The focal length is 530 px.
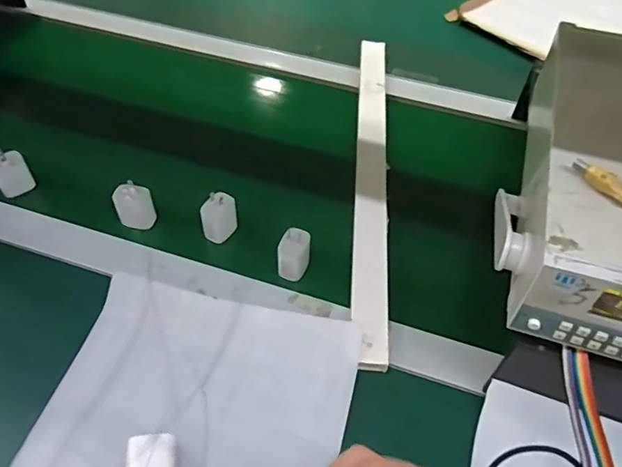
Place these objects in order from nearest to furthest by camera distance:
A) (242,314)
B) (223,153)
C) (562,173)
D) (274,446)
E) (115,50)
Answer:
(562,173), (274,446), (242,314), (223,153), (115,50)

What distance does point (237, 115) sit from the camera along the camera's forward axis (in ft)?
4.89

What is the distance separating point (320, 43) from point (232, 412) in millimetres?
1680

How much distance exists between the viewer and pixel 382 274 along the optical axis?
577mm

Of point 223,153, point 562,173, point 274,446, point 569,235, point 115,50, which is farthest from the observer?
point 115,50

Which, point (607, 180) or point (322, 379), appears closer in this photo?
point (607, 180)

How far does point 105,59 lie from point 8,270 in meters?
0.69

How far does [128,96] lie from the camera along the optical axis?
1.22m

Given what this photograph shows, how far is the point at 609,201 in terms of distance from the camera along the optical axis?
0.40 meters

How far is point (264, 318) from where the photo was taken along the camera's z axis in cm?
54.3

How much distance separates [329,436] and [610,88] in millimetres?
395

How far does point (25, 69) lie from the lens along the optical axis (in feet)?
3.24

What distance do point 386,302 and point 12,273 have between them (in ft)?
1.38

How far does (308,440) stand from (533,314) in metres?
0.23

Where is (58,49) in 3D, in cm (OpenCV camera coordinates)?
(-49.0, -35.7, 102.1)

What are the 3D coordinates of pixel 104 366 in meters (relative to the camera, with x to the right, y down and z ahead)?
(-0.195, 0.126, 0.497)

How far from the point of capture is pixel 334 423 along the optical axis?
1.593 feet

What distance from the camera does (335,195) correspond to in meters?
0.78

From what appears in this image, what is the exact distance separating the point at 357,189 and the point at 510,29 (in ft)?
1.73

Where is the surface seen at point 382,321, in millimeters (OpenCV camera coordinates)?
(74, 91, 541)

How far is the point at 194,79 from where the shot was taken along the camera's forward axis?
4.469 feet

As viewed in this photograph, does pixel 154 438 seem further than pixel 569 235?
Yes

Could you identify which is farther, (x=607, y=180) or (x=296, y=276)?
(x=296, y=276)
